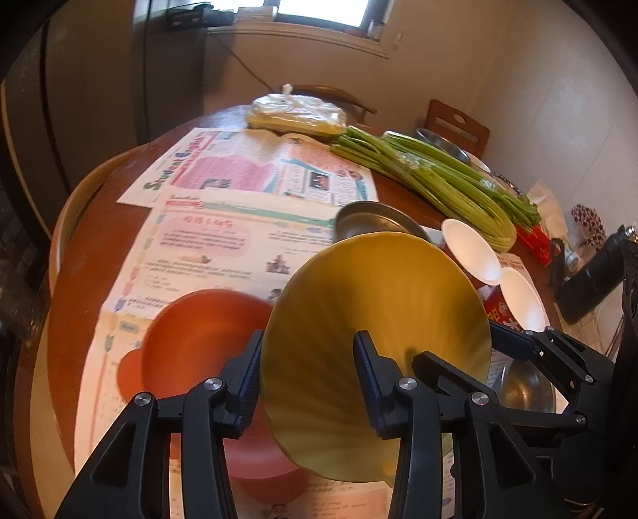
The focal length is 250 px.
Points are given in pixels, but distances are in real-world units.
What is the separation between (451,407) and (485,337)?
10.2 cm

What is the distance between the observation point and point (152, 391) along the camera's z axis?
5.22 inches

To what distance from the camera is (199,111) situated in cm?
98.2

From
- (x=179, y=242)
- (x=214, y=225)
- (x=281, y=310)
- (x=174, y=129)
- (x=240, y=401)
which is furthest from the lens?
(x=174, y=129)

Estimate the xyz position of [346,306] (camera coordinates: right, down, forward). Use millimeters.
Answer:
(17, 19, 134)

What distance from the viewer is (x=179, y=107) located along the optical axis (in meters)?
0.757

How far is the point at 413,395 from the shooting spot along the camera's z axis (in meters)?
0.071

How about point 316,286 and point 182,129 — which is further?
point 182,129

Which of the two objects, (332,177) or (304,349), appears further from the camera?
(332,177)

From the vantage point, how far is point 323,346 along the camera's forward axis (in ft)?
0.402

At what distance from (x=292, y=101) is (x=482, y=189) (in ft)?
1.458

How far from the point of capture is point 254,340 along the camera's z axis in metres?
0.110

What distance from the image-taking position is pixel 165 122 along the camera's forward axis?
0.693 m

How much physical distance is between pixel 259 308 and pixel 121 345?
136mm

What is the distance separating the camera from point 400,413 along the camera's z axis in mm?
69

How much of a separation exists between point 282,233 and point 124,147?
29.84 inches

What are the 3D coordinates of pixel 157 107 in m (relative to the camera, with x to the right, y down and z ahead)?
(-0.562, -0.592, 0.596)
